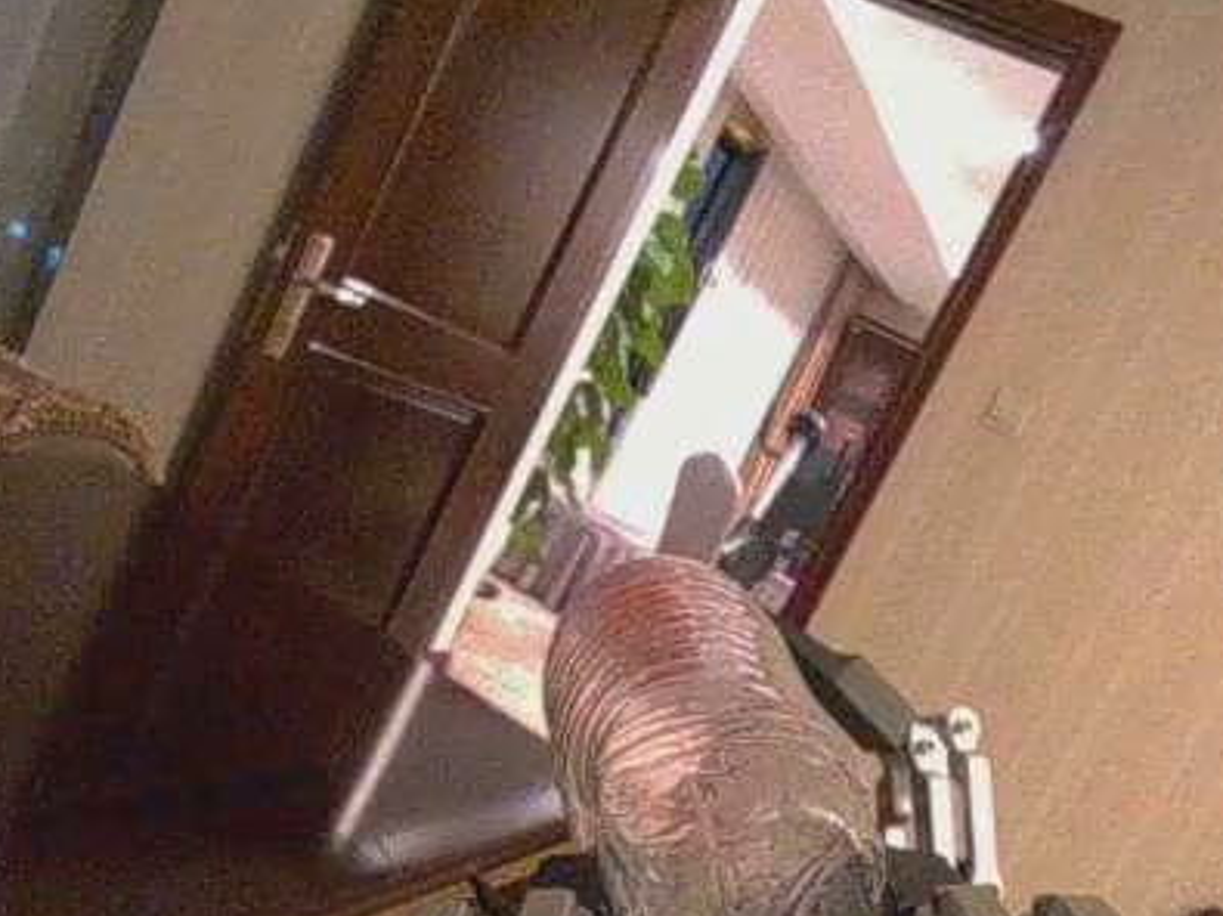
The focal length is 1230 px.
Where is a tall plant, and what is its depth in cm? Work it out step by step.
Pixel: (636, 335)
Opposite edges: (526, 557), (688, 233)
Apparent size = √((688 − 526)² + (557 − 233)²) = 362 px
Physical size ≈ 107.1 cm
Depth = focal length × physical size ÷ apparent size = 1230 × 107.1 ÷ 362 = 363.9 cm
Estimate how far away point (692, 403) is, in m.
3.60
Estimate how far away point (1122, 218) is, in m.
2.46
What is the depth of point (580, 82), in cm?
254.5
